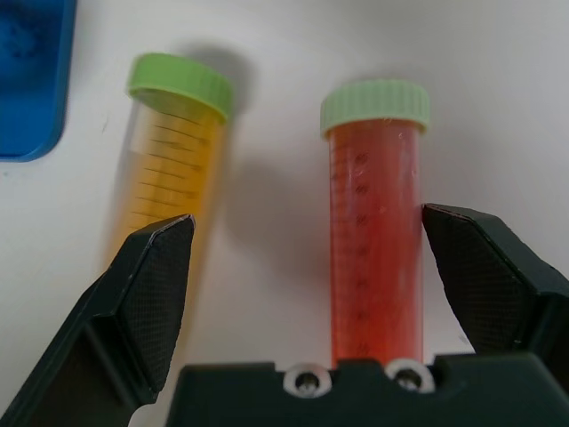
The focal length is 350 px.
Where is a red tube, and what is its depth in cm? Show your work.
Location: (374, 237)
Edges: (330, 223), (420, 223)
Size in the image = 420 - 330 = 90 px
Real size ~ 2.6 cm
Distance = focal length * real size / size in the image = 350 * 2.6 / 90 = 10.1 cm
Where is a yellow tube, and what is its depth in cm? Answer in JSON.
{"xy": [166, 149], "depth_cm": 11.5}
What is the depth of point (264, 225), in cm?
12.4
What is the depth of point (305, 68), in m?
0.126
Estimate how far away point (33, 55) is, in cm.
13.0
